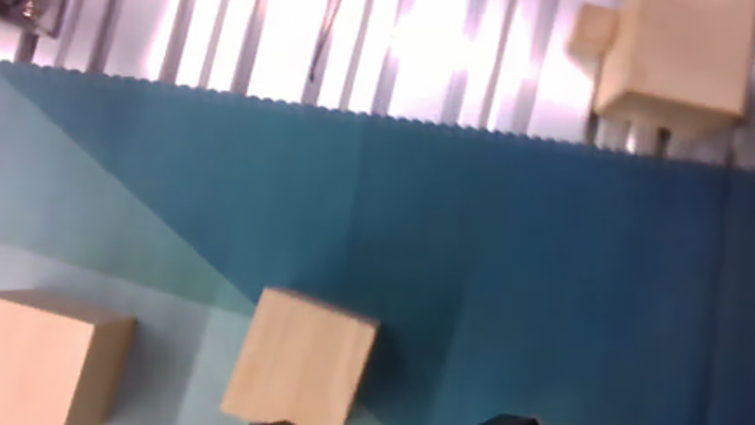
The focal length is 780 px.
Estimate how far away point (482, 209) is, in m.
0.44
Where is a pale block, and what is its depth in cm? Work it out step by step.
Location: (674, 75)
Edges: (615, 40), (748, 73)
Size in pixels = sqrt((748 - 615)**2 + (73 - 40)**2) = 137 px
Physical size ~ 6.7 cm
Distance from the camera = focal length * physical size / size in pixels = 780 * 6.7 / 137 = 38.1 cm
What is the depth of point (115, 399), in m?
0.43
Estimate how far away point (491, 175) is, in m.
0.44
